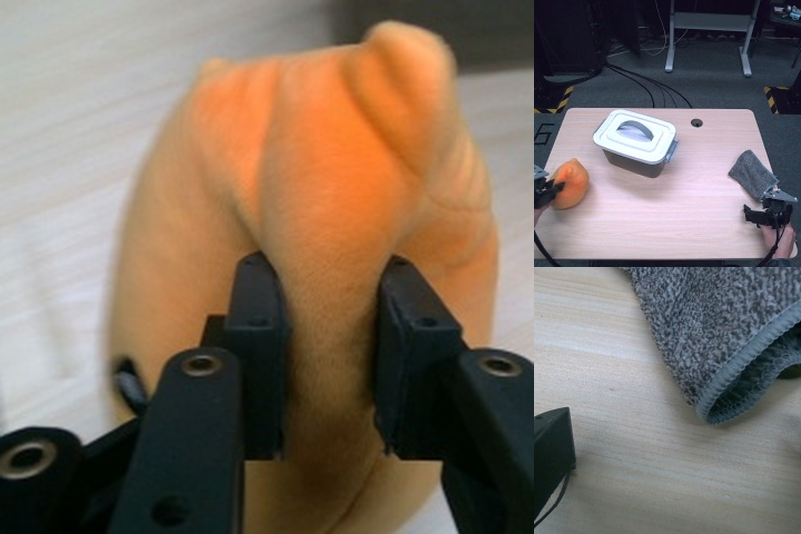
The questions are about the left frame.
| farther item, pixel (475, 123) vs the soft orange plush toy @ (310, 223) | Pixel (475, 123) |
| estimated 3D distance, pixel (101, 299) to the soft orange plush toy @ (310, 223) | 160 millimetres |
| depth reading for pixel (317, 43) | 284 millimetres |
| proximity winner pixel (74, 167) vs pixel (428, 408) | Pixel (428, 408) |
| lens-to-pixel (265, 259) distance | 98 millimetres |
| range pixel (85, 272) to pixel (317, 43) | 185 millimetres |
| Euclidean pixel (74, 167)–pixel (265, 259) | 197 millimetres |
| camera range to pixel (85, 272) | 230 millimetres |
